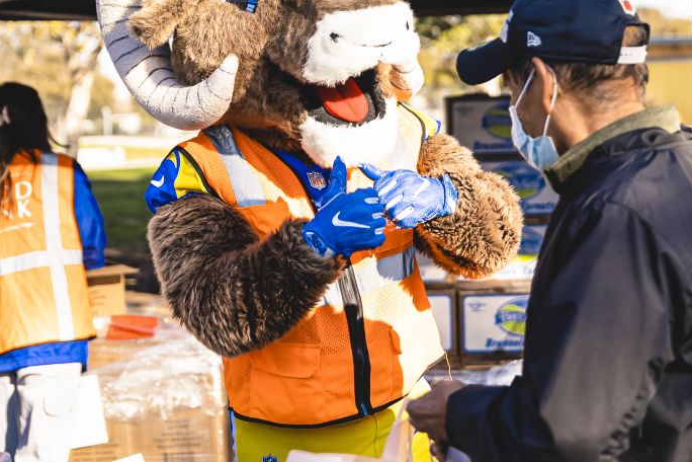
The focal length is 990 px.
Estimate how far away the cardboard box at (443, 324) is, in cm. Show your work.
Endpoints: (441, 291), (446, 352)
True size ≈ 31.0 cm
Size in the image = √((446 - 441)² + (352 - 291)²) = 61 px
Depth = focal length · true size / size in the image = 990 · 31.0 / 61 = 503.1 cm
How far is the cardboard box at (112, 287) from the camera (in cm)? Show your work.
Endpoints: (109, 265), (109, 317)
True size ≈ 28.1 cm
Size in the image = 317 - 265 = 52 px
Depth = focal length · true size / size in the image = 990 · 28.1 / 52 = 535.0 cm
